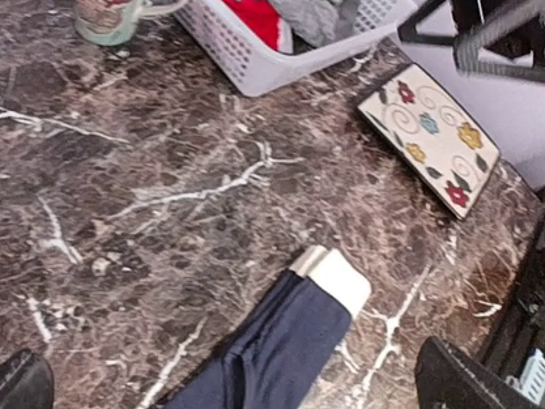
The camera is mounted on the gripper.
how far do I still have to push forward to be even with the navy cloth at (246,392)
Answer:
Estimated 14.2 centimeters.
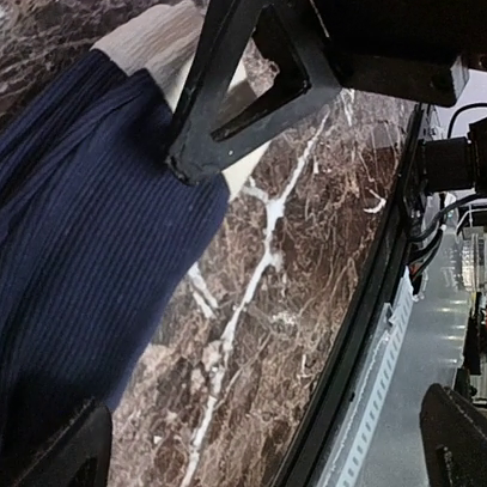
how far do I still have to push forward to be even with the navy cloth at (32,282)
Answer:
Estimated 1.6 centimeters.
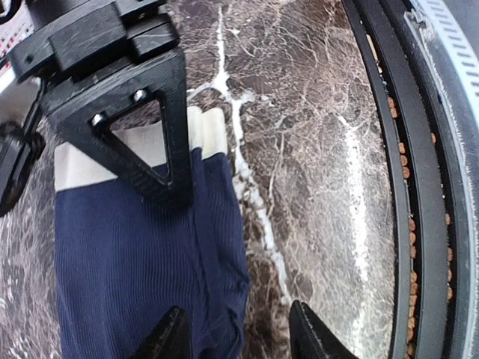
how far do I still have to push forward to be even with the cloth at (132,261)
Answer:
Estimated 5.6 centimeters.
